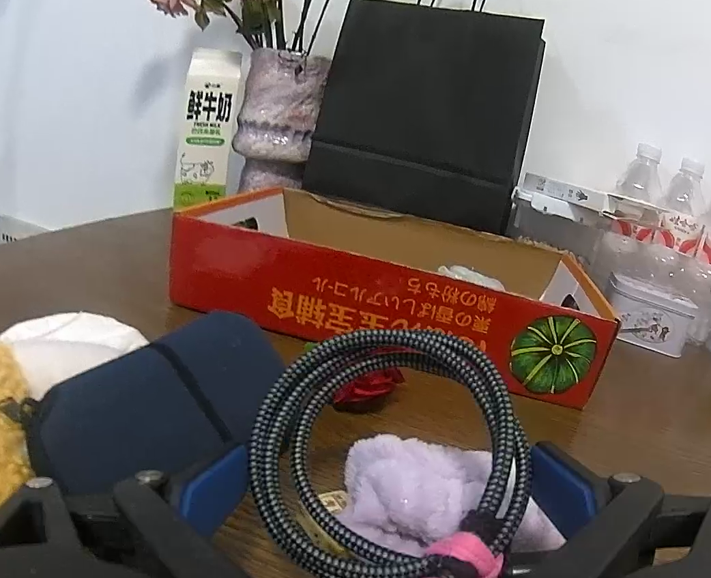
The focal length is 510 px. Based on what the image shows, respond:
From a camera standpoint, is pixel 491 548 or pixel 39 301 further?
pixel 39 301

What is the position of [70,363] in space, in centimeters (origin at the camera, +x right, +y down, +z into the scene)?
(-12.1, 2.9, 18.8)

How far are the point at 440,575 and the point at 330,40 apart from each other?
73.9 cm

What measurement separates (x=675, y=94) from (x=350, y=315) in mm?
536

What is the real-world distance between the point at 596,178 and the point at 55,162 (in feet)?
3.535

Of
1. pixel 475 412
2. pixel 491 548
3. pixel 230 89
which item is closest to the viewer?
pixel 491 548

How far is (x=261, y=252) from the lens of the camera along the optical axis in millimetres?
346

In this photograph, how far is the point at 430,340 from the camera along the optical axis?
0.506 feet

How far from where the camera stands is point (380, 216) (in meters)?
0.549

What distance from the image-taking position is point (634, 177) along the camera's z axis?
565mm

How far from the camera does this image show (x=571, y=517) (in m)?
0.100

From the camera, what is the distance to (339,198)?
62.7 cm

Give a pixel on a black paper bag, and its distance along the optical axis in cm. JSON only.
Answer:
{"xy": [422, 104], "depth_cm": 56.5}

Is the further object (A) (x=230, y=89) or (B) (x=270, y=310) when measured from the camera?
(A) (x=230, y=89)

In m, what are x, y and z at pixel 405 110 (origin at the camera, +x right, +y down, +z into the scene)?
(0.057, -0.212, 0.575)

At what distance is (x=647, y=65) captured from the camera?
1.771 ft

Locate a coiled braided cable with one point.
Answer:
(274, 461)

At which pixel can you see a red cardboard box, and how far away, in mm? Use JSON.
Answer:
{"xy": [388, 309], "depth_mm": 338}

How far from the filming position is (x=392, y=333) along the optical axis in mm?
157

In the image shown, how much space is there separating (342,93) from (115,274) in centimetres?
34.9

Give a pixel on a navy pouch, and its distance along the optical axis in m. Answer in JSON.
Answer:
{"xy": [149, 405], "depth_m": 0.170}
